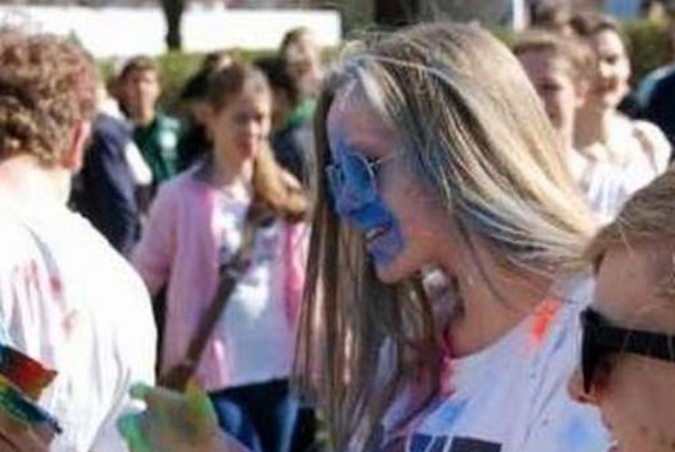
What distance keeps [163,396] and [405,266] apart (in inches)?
16.1

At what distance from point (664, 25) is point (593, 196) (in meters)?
15.2

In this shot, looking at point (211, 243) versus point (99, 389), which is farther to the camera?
point (211, 243)

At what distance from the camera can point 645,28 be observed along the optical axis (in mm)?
21387

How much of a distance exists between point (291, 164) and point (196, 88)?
172cm

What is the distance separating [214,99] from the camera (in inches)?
252

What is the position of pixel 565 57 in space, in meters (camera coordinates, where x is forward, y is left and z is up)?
(5.55, -0.70, 0.51)

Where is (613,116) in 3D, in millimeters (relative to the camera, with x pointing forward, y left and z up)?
(6442, -980, 387)

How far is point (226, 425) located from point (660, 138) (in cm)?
187

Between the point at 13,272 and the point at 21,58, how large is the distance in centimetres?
55

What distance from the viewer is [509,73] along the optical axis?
2.45 meters

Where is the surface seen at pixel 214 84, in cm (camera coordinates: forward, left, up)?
(638, 43, 50)

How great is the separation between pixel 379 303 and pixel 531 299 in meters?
0.27

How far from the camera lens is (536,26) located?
27.0 ft

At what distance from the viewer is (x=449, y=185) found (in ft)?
7.71

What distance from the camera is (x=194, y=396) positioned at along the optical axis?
2.54m

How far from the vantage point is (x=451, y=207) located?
92.5 inches

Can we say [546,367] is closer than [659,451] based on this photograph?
No

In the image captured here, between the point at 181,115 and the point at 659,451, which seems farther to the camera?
the point at 181,115

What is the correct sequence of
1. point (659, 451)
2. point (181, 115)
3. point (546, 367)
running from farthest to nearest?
1. point (181, 115)
2. point (546, 367)
3. point (659, 451)

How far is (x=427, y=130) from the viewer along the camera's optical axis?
2.37 meters

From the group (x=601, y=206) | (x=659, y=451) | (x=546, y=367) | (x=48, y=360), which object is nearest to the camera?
(x=659, y=451)

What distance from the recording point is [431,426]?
2339 millimetres
